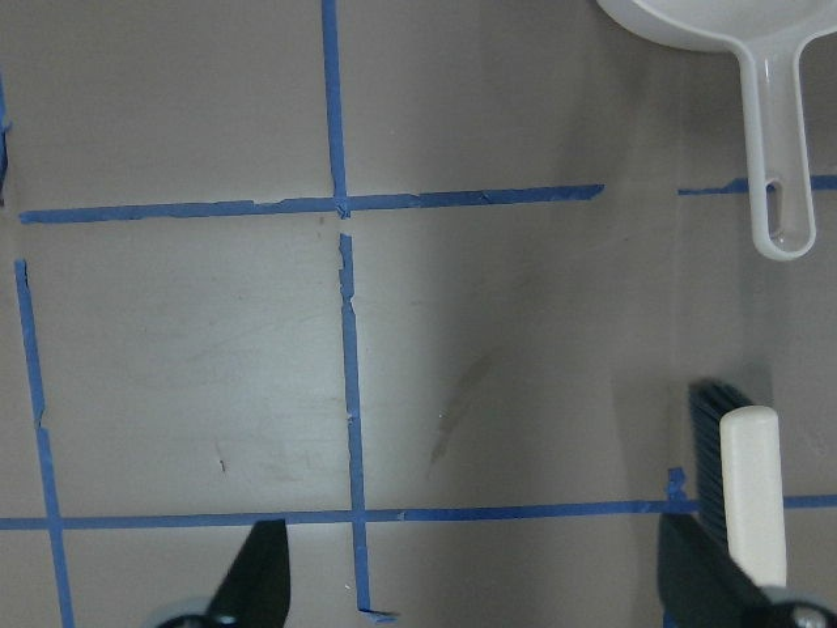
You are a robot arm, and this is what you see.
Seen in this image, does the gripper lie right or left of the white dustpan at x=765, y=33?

Left

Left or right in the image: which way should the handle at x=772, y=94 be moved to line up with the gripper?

Left

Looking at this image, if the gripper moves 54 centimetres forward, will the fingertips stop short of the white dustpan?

No

